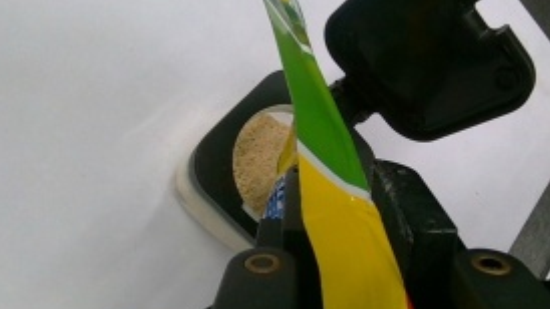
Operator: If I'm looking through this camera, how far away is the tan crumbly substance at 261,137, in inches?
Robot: That's 7.7 in.
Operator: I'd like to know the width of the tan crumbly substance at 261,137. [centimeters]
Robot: 2.0 cm
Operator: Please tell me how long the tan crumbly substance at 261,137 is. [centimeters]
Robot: Estimated 4.0 cm.
